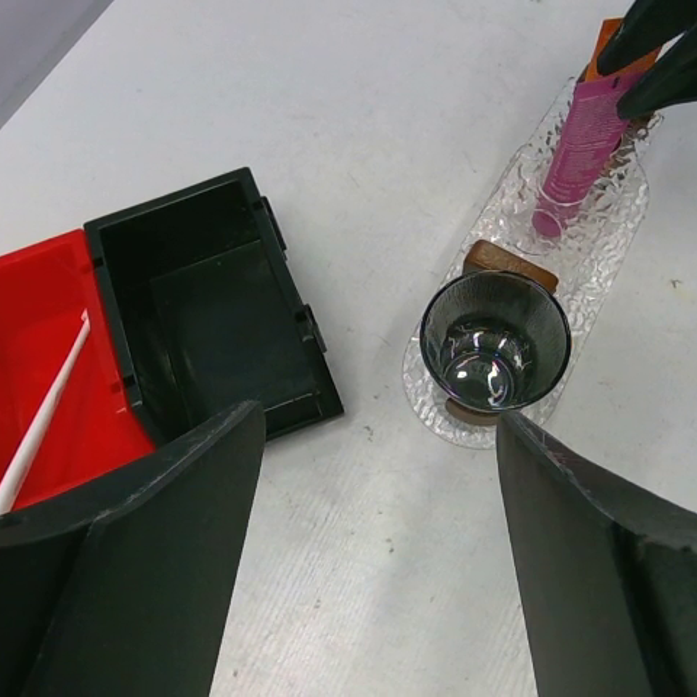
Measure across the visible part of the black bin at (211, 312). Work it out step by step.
Real size: about 11.8 cm
Edge pixels: (117, 353), (296, 290)
Apparent size = sqrt((296 - 117)^2 + (353 - 290)^2) = 190 px
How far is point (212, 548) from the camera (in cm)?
11.2
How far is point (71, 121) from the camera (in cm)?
51.4
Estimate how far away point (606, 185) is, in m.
0.469
